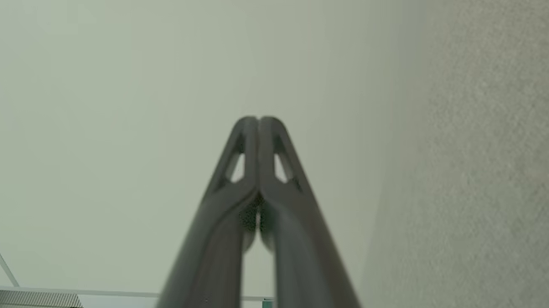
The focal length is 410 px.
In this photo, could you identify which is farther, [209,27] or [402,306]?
[209,27]

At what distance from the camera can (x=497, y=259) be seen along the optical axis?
0.248 m

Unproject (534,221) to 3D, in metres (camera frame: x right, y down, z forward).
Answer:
(0.130, 0.034, 0.213)

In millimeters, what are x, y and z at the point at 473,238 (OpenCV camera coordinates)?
(129, 54, 275)

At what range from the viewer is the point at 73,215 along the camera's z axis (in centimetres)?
104.4

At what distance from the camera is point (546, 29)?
0.650 feet

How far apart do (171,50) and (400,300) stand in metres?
0.546

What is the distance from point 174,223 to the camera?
1.064m

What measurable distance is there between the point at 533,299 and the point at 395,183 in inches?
9.95

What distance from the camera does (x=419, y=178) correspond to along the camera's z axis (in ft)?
1.233

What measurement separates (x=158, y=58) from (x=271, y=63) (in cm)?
20.9

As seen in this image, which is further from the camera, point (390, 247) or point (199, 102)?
point (199, 102)

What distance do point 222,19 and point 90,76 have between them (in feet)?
0.940

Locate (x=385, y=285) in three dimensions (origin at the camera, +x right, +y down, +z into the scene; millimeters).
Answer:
(127, 150, 496)

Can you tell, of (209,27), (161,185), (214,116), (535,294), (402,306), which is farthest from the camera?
(161,185)

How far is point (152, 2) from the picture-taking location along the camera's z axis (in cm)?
66.4

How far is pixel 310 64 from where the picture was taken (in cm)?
75.1

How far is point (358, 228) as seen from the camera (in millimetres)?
1086

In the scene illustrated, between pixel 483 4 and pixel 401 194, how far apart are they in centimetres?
22.3

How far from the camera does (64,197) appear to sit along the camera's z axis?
99.9cm

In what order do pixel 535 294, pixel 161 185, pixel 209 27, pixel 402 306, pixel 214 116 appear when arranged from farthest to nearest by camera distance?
pixel 161 185
pixel 214 116
pixel 209 27
pixel 402 306
pixel 535 294

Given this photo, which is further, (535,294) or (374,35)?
(374,35)

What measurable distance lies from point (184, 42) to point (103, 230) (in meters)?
0.616
